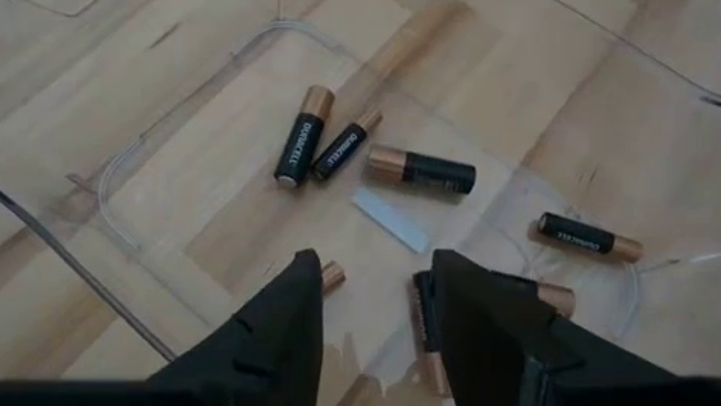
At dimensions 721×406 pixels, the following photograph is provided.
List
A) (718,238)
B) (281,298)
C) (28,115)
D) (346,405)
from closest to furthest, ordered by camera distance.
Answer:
1. (281,298)
2. (346,405)
3. (28,115)
4. (718,238)

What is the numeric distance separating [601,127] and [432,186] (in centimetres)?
9.8

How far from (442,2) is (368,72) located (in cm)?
6.4

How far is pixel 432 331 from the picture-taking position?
21.1 centimetres

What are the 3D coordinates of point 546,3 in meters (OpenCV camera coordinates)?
(0.105, -0.113, 0.284)

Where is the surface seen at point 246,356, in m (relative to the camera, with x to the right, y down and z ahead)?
(-0.015, 0.019, 0.062)

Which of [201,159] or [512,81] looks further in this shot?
[512,81]

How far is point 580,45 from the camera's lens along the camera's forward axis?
0.277 meters

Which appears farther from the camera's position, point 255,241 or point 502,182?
point 502,182

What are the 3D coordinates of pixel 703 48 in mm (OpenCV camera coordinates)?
(190, -86, 285)

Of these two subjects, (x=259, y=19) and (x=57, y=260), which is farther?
(x=259, y=19)

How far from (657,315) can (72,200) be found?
270 mm

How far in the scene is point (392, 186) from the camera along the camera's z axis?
9.33 inches

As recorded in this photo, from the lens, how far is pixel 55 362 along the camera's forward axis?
0.194 m

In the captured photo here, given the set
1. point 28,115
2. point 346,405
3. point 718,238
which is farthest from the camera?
point 718,238

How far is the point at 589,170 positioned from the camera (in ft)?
0.826

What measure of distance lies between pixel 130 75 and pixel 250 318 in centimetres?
21.2

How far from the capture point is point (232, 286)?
8.39 inches

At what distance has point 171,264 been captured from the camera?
0.699ft

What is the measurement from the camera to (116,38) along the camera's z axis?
0.247m

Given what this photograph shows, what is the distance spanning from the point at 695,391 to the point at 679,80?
28.9 centimetres

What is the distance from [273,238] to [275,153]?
4.2 centimetres

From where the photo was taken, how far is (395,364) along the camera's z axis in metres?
0.211
